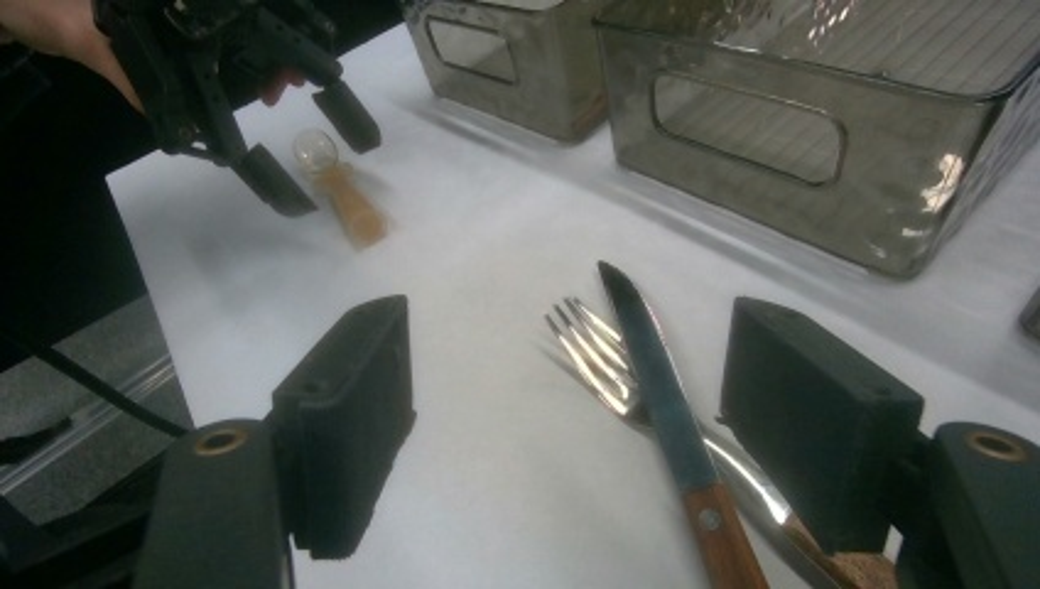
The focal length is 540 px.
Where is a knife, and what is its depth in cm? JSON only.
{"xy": [732, 563], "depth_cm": 14.2}
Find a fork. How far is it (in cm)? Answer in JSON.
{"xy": [587, 337], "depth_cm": 21.6}
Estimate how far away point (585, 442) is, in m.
0.19
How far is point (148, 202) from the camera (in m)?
0.38
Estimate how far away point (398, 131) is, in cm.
36.7
